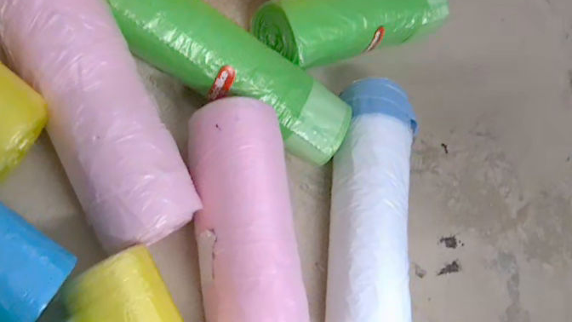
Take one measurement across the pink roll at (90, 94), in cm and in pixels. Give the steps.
Real size ≈ 4.3 cm
Edge pixels: (49, 114), (137, 72)
Size in pixels = √((137 − 49)² + (114 − 72)²) = 98 px
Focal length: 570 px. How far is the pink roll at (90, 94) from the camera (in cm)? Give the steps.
Depth = focal length × real size / size in pixels = 570 × 4.3 / 98 = 25.0 cm
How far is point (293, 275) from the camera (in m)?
0.271
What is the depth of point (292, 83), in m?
0.312
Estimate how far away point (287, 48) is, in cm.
33.2
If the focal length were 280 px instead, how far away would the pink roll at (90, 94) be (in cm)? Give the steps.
Depth = focal length × real size / size in pixels = 280 × 4.3 / 98 = 12.3 cm
